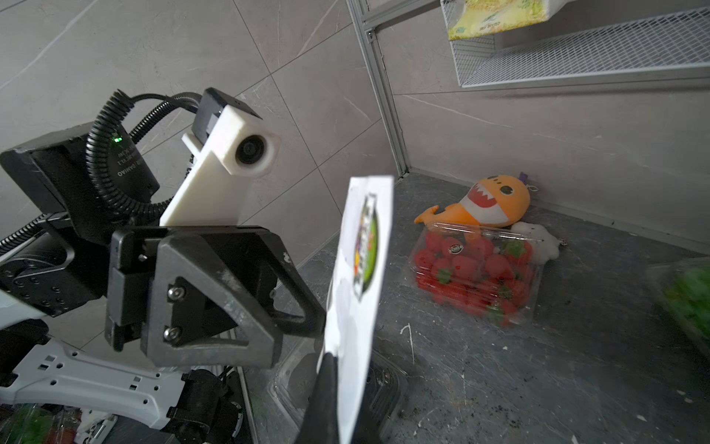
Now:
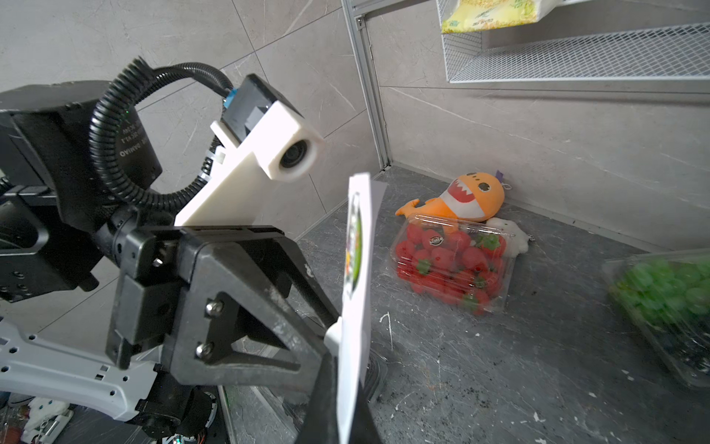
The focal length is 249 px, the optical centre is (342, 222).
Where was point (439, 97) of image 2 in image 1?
[454, 101]
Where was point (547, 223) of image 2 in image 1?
[580, 226]
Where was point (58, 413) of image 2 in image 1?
[105, 417]
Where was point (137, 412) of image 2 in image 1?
[168, 419]
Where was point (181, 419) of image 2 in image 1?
[209, 426]
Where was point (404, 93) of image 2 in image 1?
[419, 100]
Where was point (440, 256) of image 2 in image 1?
[460, 265]
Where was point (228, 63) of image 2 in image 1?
[247, 87]
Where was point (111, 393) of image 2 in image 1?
[144, 402]
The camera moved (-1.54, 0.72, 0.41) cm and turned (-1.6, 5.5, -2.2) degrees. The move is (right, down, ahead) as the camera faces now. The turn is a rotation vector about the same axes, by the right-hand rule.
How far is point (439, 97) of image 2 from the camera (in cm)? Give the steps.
Match in image 1: (454, 101)
Lens distortion: small, but non-square pixels can throw off triangulation
Depth ≈ 61.3 cm
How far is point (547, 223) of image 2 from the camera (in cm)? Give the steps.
Match in image 1: (580, 226)
Lens distortion: small
With the camera's turn undone = (580, 226) rotated by (1.6, -5.5, 2.2) degrees = (538, 227)
Disparity in x = 538 - 547 = -9 px, too small to triangulate
Depth ≈ 50.6 cm
